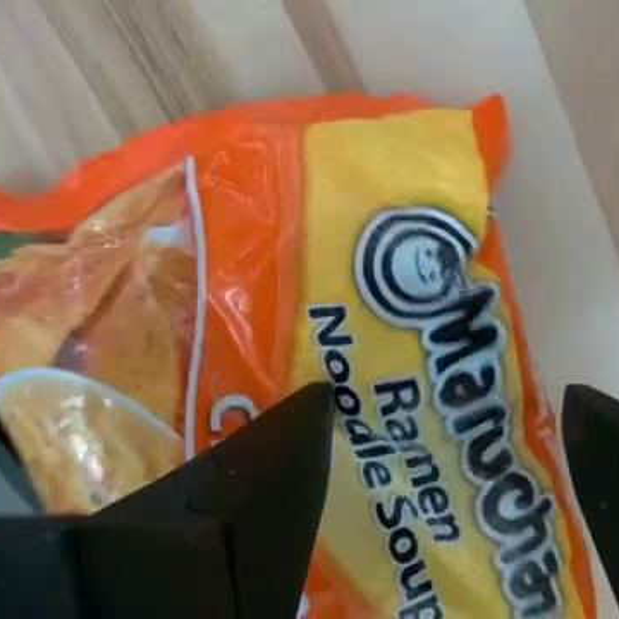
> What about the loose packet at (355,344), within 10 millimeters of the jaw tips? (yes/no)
no
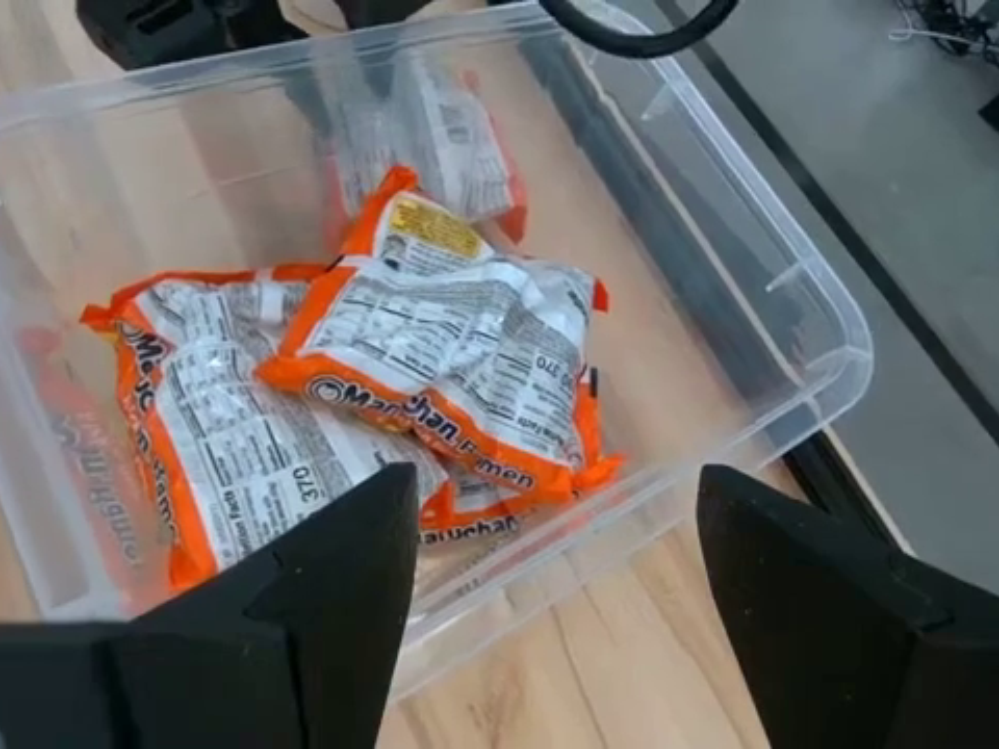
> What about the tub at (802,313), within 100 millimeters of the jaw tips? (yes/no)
no
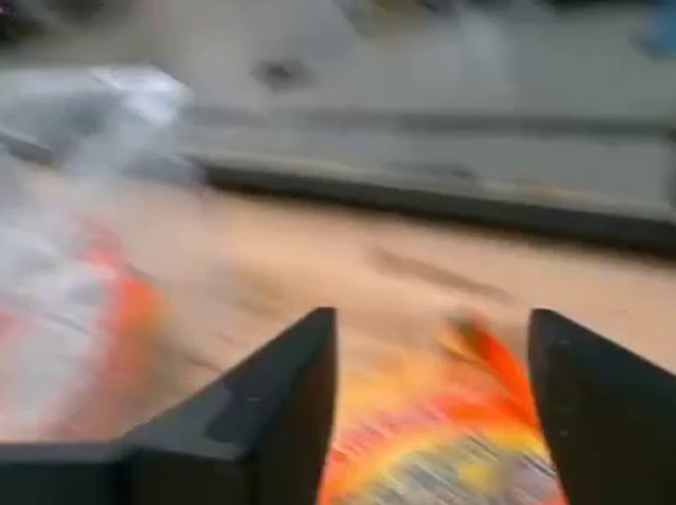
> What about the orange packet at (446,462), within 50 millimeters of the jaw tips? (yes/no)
no
